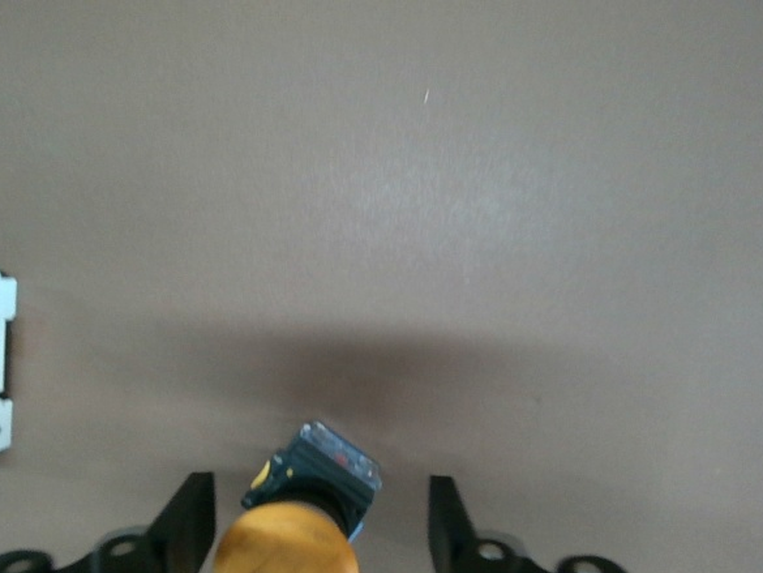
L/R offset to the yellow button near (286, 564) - left 8 mm
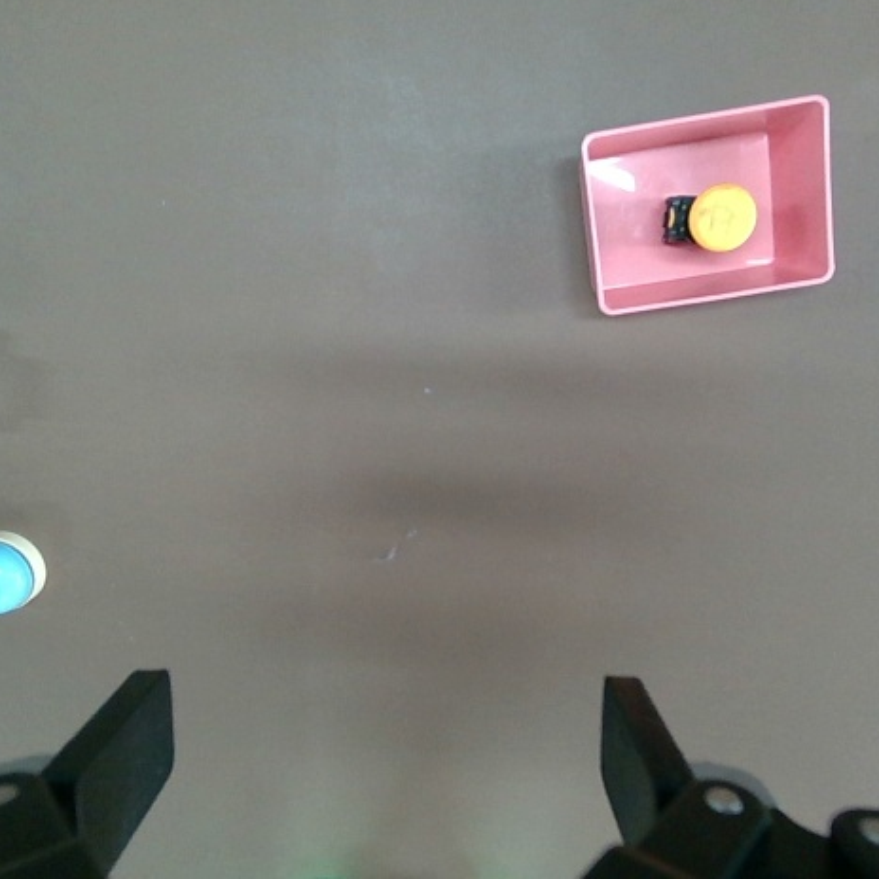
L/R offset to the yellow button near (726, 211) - right 180 mm
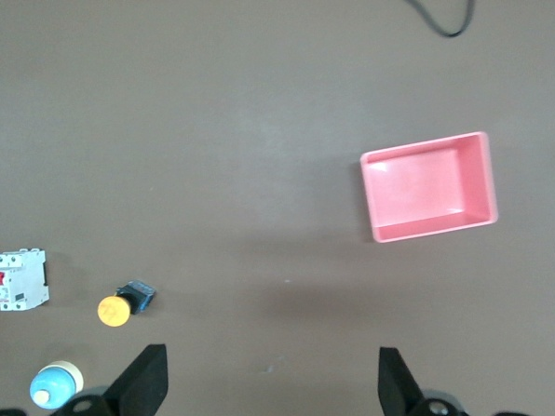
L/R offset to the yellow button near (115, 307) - left 216 mm
